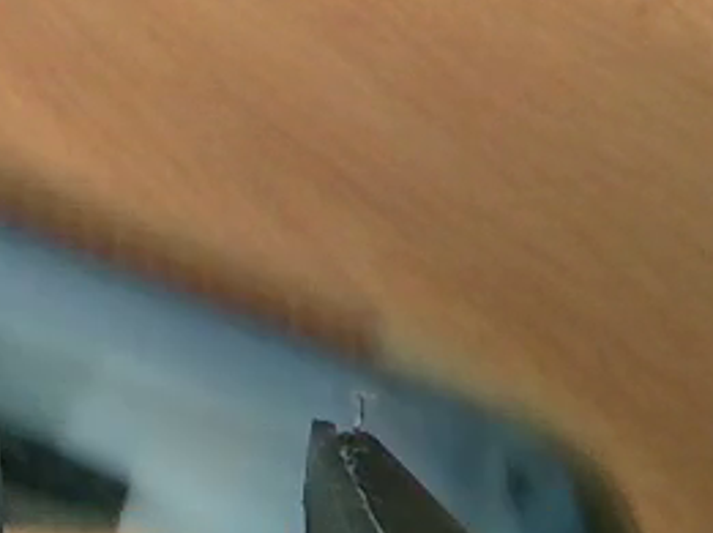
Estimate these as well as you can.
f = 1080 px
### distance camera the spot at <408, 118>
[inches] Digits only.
17.3

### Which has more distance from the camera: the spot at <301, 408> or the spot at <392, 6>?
spot at <392, 6>

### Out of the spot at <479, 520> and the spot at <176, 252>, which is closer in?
spot at <479, 520>

